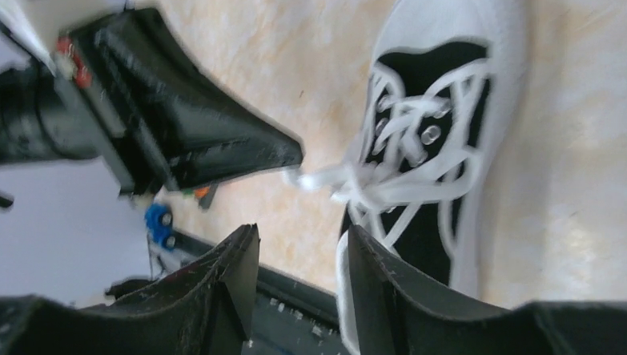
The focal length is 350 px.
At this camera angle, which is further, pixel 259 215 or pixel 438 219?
pixel 259 215

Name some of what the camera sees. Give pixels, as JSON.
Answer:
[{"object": "laces", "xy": [323, 179]}]

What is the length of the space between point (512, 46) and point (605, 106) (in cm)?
5.5

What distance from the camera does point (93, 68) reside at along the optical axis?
15.9 cm

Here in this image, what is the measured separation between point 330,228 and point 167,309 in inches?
11.17

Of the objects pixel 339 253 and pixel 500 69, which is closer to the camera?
pixel 500 69

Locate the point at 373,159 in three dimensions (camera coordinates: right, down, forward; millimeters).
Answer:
(37, -11, 214)

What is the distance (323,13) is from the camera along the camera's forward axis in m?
0.310

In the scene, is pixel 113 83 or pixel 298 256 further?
pixel 298 256

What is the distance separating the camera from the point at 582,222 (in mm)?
189

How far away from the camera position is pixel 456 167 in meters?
0.184

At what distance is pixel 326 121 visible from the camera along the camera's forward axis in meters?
0.324

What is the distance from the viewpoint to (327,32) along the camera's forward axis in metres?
0.310

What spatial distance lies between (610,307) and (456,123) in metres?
0.160

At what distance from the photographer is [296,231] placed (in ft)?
1.248

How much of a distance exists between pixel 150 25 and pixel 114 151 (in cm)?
7.0

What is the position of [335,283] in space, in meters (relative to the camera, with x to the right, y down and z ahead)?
(0.021, 0.106, 0.344)

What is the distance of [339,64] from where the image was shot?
304mm
